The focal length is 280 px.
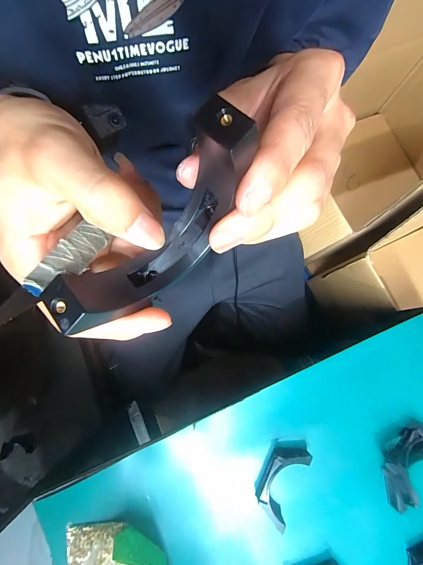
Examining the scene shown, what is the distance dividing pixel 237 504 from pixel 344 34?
0.53 meters

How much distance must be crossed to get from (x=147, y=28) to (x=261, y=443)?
44.6 centimetres

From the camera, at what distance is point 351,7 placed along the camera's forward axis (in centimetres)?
24.3

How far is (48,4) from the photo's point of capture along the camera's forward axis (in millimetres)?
185

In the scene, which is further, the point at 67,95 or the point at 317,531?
the point at 317,531

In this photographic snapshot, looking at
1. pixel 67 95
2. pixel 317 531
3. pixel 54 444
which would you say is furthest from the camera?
pixel 54 444

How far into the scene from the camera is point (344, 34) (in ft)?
0.88

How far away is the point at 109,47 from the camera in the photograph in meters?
0.22

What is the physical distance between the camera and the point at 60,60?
217 mm

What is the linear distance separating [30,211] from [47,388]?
914 millimetres

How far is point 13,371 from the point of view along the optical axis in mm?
887

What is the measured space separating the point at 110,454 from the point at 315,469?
2.193ft

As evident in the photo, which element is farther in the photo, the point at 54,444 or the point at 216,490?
the point at 54,444

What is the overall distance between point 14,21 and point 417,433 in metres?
0.57

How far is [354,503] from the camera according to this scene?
14.05 inches

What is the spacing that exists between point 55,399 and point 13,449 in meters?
0.17

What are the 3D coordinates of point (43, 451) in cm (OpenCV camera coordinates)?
(-48.5, 48.6, 80.7)

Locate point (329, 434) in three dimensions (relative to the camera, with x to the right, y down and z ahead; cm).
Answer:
(15.6, 20.2, 37.1)

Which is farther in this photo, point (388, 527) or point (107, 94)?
point (388, 527)

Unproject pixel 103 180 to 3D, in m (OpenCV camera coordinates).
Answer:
(-0.042, -0.039, 0.108)

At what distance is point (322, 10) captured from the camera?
243 millimetres

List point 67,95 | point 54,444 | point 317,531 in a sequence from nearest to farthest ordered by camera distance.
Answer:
1. point 67,95
2. point 317,531
3. point 54,444

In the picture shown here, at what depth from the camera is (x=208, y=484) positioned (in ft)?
1.17
